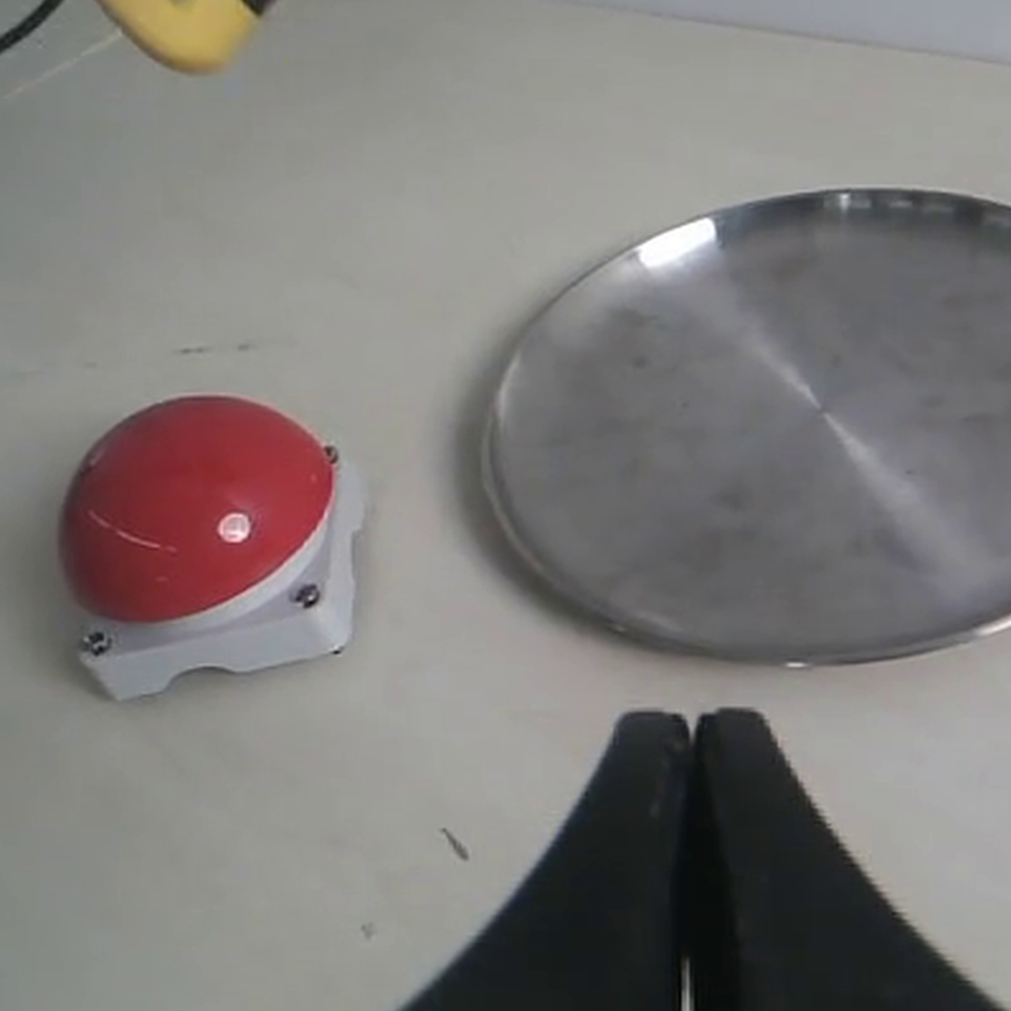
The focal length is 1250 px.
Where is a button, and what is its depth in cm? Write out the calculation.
Pixel: (196, 505)
Edges: (186, 396), (240, 672)
Size in pixels = √((240 − 186)² + (672 − 396)²) = 281 px
Real size ≈ 9.0 cm
Distance = focal length × real size / size in pixels = 1250 × 9.0 / 281 = 40.0 cm
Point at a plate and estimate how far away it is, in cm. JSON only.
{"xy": [845, 414], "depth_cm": 45.8}
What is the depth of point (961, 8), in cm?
61.6
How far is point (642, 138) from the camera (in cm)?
63.2
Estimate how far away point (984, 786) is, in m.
0.348
